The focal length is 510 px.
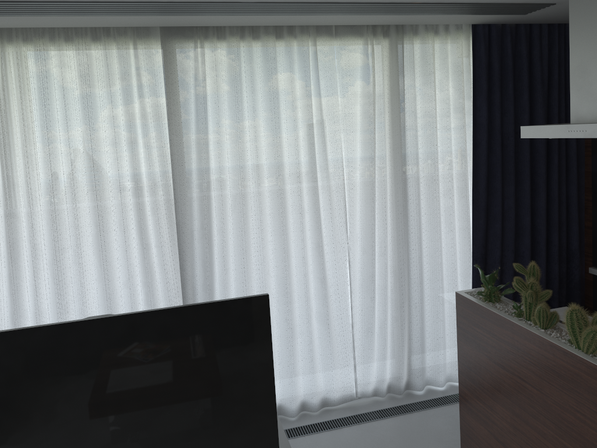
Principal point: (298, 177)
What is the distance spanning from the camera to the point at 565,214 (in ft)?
12.5

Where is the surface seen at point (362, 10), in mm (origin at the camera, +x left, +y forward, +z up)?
(-359, 2868, 931)

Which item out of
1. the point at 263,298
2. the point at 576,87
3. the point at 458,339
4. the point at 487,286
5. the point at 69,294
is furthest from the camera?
the point at 69,294

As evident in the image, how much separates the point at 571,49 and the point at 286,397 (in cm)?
267

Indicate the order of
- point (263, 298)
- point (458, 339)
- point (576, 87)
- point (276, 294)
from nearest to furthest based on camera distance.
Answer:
1. point (263, 298)
2. point (576, 87)
3. point (458, 339)
4. point (276, 294)

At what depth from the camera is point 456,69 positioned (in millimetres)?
3557

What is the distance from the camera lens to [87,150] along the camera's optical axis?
9.87 feet

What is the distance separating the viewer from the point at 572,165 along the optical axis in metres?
3.81

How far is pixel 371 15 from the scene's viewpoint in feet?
9.92

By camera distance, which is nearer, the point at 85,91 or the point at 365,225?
the point at 85,91

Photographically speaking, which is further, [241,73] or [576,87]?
[241,73]

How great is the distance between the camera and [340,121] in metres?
3.39

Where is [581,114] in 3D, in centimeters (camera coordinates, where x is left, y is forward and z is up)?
(-127, 232, 29)

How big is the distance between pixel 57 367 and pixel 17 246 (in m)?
1.42

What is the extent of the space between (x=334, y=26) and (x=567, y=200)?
7.19ft

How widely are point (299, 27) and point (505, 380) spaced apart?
2.30m

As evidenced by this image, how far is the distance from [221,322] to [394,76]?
2166mm

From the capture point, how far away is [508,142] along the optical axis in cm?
365

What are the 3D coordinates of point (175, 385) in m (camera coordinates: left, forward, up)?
(0.45, 1.90, -0.77)

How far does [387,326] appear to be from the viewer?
3.60 meters

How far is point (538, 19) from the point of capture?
3468mm

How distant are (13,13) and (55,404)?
179 centimetres

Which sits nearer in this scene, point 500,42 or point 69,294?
point 69,294
